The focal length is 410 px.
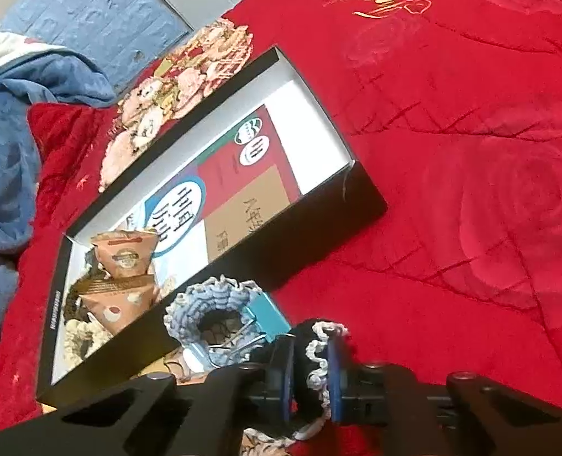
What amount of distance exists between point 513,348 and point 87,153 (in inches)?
29.05

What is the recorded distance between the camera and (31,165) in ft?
2.319

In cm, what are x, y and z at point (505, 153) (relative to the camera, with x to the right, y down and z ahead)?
(11.9, -4.1, 19.4)

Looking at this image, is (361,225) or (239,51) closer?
(361,225)

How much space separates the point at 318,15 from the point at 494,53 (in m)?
0.258

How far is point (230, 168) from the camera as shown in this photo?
34.6cm

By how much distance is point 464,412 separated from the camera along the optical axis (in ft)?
0.232

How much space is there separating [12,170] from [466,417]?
860 millimetres

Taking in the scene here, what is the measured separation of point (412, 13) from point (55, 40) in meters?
0.942

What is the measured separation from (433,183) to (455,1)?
0.713 feet

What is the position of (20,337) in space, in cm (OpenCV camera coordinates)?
(-35.1, 14.0, 45.5)

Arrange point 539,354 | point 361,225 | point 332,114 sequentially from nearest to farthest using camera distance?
point 539,354 → point 361,225 → point 332,114

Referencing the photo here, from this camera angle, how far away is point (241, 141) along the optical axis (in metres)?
0.359

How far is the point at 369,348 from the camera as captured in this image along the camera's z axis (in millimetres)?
186

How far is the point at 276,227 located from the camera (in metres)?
0.217

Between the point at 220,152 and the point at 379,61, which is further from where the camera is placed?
the point at 220,152

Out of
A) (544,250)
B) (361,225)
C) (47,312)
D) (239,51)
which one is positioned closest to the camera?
(544,250)

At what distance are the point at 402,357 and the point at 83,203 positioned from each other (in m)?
0.541

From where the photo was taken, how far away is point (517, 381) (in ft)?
0.444

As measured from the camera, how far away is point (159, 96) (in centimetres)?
60.8

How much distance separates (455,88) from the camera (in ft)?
0.796

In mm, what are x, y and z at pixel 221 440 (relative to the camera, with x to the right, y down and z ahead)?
(-11, 36, 63)
